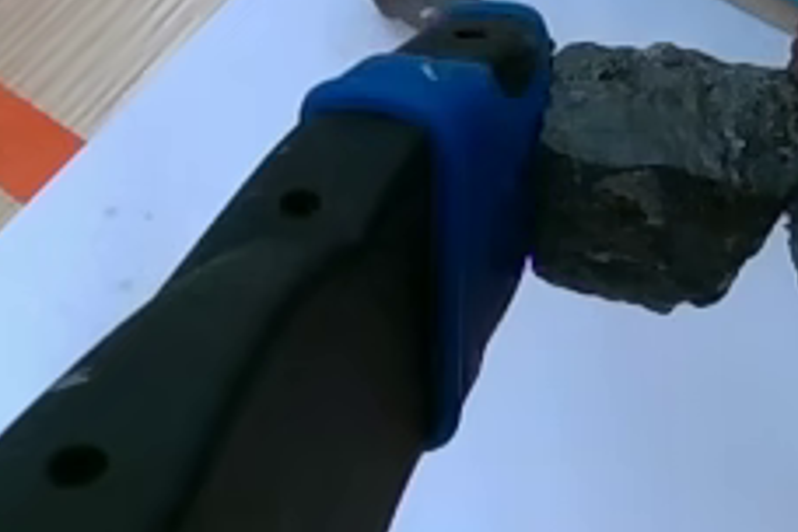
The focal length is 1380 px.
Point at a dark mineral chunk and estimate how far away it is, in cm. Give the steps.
Position in the image: (670, 155)
Edge pixels: (644, 303), (691, 49)
Apparent size = √((691 - 644)² + (303 - 49)²) = 258 px
Actual size ≈ 2.7 cm
Distance = focal length × actual size / apparent size = 1380 × 2.7 / 258 = 14.4 cm
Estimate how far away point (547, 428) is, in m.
0.281
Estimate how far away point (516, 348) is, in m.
0.289
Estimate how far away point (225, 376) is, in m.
0.085
